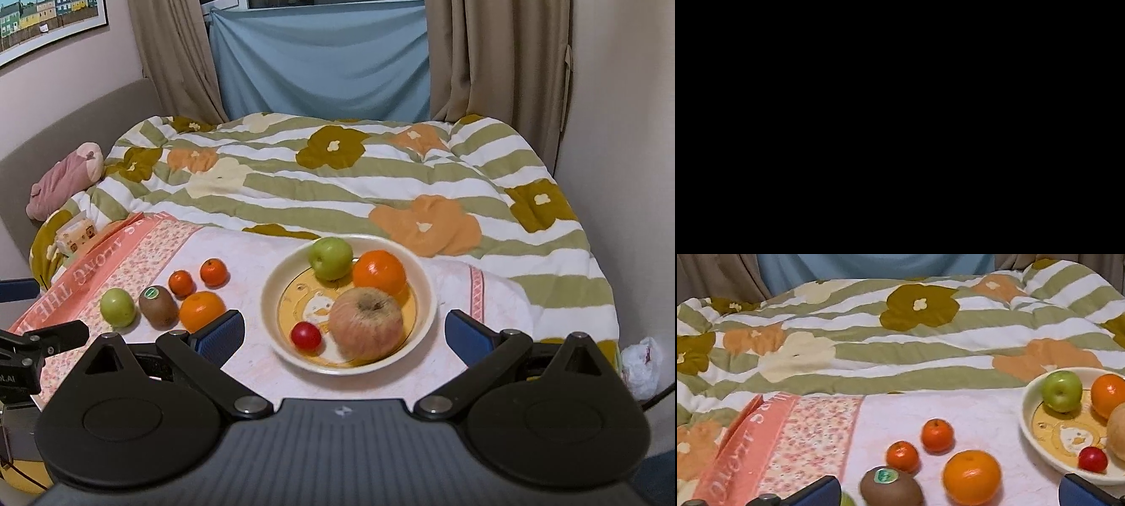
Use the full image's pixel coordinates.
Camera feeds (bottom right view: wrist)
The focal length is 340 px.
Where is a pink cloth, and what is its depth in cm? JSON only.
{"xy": [892, 413], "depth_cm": 45.2}
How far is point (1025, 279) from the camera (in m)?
1.28
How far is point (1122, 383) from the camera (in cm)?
38.9
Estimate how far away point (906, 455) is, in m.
0.36
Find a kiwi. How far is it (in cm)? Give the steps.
Position in the image: (892, 491)
Edge pixels: (860, 495), (921, 489)
Apparent size = √((921 - 860)² + (495 - 489)²) = 61 px
Real size ≈ 6.0 cm
Distance = focal length · real size / apparent size = 340 · 6.0 / 61 = 33.4 cm
